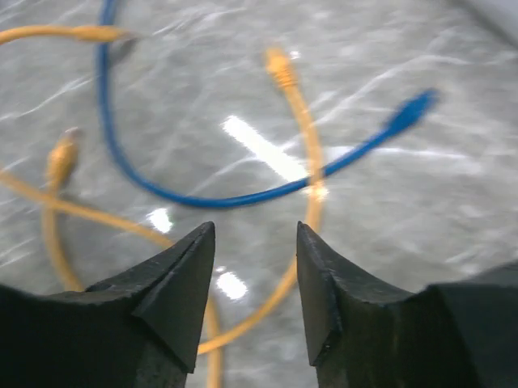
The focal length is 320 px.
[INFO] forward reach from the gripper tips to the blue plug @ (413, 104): 10.3 cm
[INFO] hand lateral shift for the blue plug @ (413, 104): Right 10.5 cm
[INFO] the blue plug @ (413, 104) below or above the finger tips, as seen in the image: Above
